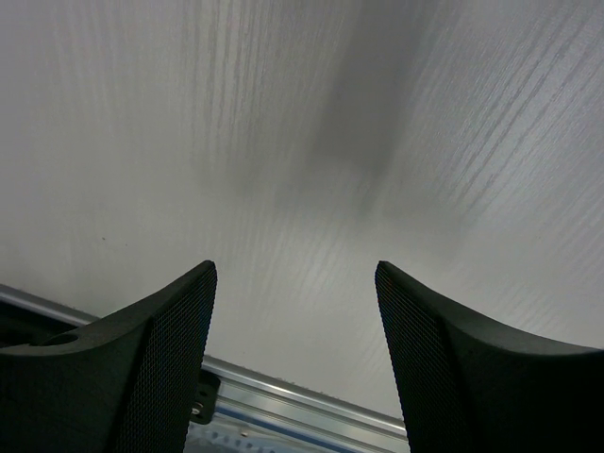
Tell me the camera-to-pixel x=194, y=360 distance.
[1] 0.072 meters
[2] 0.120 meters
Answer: [2]
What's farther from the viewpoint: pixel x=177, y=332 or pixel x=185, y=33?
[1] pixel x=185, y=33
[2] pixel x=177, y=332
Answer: [1]
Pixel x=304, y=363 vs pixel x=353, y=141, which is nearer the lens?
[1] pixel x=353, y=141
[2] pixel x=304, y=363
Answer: [1]
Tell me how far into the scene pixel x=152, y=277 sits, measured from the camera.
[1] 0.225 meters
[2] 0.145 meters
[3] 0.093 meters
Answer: [1]
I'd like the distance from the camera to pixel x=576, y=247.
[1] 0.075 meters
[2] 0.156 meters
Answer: [2]
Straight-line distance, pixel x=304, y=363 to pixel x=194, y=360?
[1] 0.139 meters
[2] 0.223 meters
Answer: [1]
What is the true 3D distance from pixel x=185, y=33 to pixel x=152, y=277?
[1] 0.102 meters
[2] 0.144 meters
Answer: [2]
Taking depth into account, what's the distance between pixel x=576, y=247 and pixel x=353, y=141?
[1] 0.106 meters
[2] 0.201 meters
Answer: [1]
